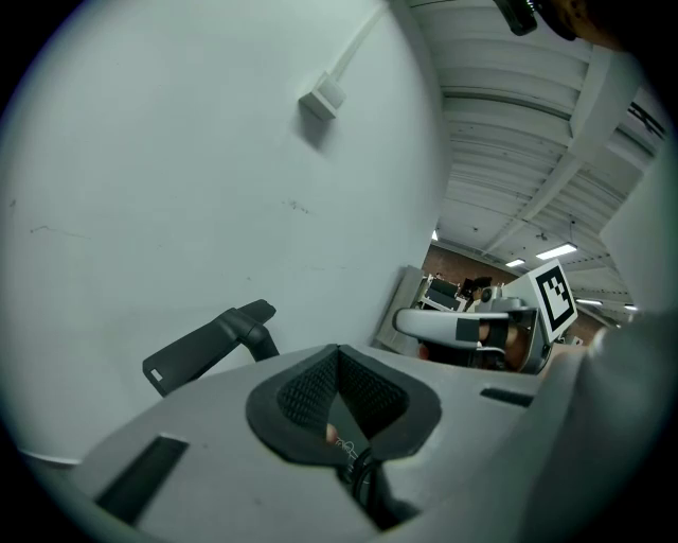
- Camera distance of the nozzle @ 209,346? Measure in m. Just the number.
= 0.153
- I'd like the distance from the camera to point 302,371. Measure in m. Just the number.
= 0.074
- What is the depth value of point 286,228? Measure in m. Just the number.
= 0.363
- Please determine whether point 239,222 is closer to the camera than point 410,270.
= yes
